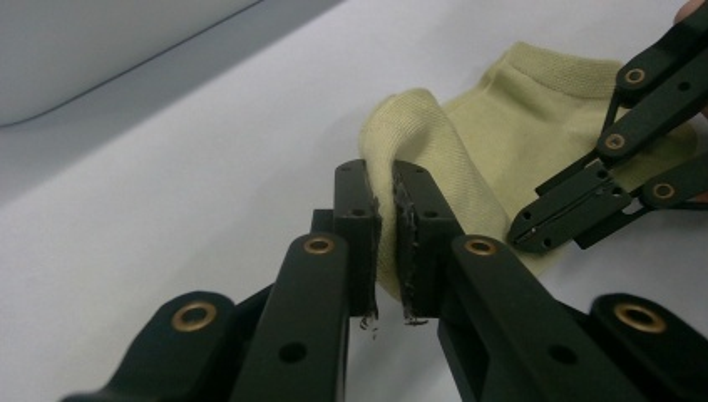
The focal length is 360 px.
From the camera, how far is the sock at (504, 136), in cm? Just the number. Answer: 17.5
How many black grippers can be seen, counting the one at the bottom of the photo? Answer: Two
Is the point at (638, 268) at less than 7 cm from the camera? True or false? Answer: False
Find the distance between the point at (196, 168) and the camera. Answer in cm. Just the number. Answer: 15.1
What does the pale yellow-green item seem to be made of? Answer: Soft knitted fabric
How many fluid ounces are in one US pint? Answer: There are 16 US fluid ounces in one US pint.
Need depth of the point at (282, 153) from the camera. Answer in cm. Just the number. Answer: 15.9
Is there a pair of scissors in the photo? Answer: No, there are no scissors in the photo.
